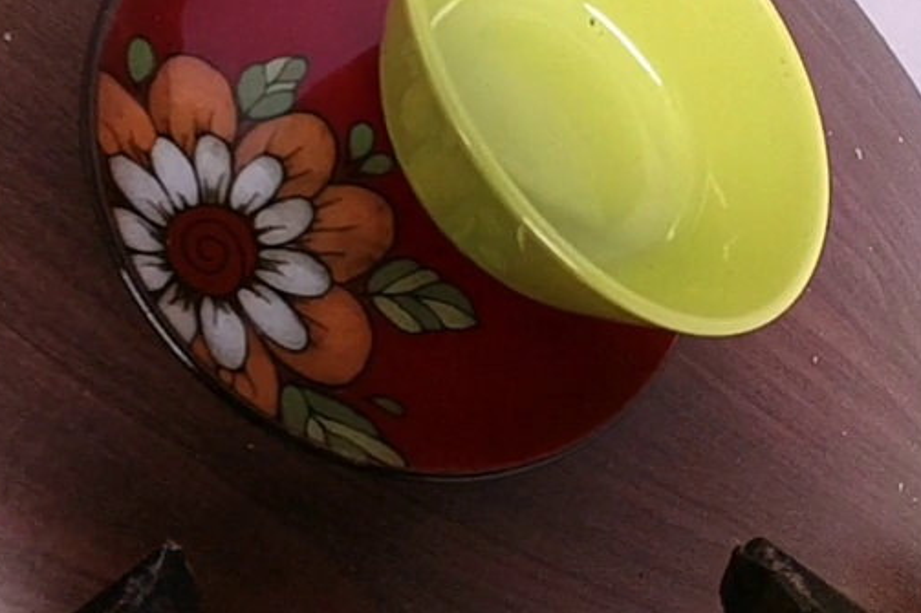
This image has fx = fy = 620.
1. I need the image direction: is the red flowered plate located at x=281, y=251 up or down from the yellow bowl located at x=605, y=125 in this shot?
Down.
2. Moving left or right — which one takes the gripper away from the yellow bowl located at x=605, y=125?
Left.
3. Moving left or right — which one takes the gripper away from the red flowered plate located at x=281, y=251?
Right.
